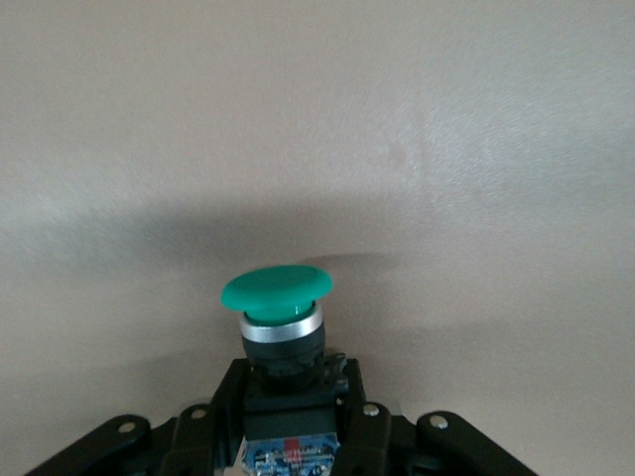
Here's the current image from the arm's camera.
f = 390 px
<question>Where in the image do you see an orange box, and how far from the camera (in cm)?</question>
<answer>can't see any orange box</answer>
<question>I want to know how far the spot at pixel (37, 373) is from the camera. I need it in cm. Digits only.</question>
<answer>18.2</answer>
